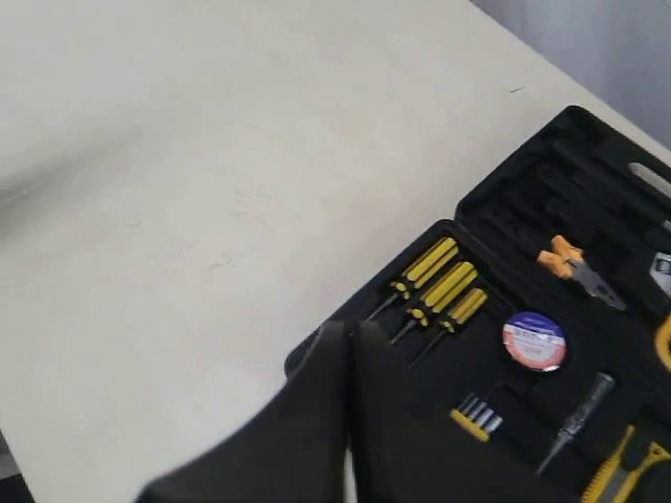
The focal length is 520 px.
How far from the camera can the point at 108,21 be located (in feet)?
2.142

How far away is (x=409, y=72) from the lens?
2.085 feet

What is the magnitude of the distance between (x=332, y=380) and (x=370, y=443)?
0.017 metres

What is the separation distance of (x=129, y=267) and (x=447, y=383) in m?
0.307

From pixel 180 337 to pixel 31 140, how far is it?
28.5 cm

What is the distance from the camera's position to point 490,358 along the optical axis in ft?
1.459

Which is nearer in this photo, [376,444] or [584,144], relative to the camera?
[376,444]

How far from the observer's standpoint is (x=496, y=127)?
599 millimetres

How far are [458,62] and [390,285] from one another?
33.1 centimetres

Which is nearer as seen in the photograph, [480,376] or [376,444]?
[376,444]

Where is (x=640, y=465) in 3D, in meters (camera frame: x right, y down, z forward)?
(0.237, 0.183, 0.405)

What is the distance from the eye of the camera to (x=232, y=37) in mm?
650

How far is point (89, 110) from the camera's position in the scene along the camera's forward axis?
0.581m

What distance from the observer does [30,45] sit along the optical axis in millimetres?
626

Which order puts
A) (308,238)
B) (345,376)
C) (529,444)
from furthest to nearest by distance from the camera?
1. (308,238)
2. (529,444)
3. (345,376)

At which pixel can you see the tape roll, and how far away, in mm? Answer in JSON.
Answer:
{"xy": [534, 340], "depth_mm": 449}

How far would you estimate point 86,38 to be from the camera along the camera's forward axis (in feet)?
2.089

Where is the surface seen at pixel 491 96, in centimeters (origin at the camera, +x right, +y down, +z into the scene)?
(18.7, -16.1, 62.2)
